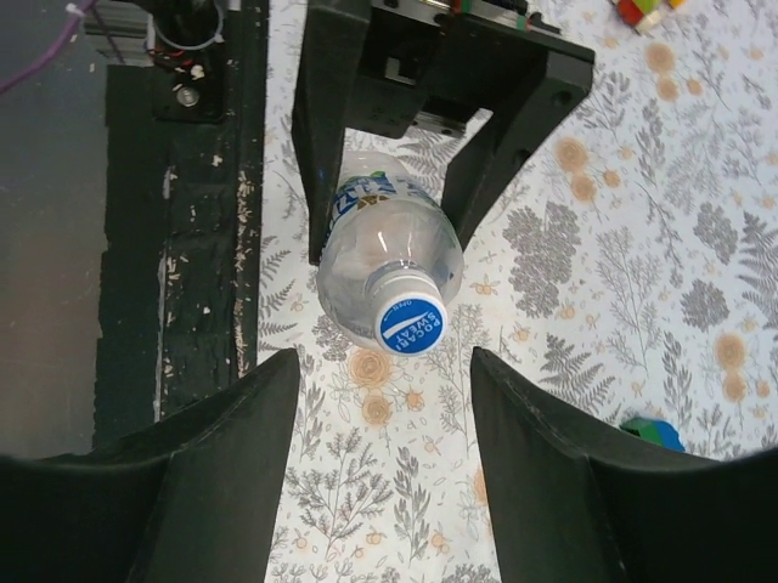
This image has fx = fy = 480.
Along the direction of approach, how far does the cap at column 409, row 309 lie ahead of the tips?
0.031 m

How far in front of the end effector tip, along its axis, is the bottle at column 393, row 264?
0.058 m

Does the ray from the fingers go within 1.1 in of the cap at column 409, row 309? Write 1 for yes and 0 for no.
1

